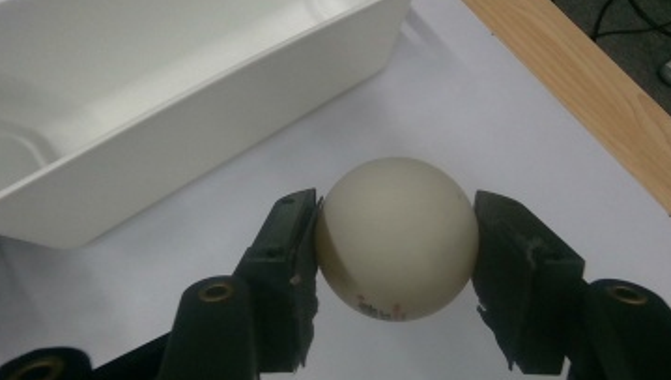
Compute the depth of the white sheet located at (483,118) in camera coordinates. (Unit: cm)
~31.3 cm
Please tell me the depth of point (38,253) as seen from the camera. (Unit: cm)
~25.8 cm
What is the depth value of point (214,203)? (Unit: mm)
~275 mm
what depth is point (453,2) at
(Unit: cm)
~35.0 cm
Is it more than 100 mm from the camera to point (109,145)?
yes
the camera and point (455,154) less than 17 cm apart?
no
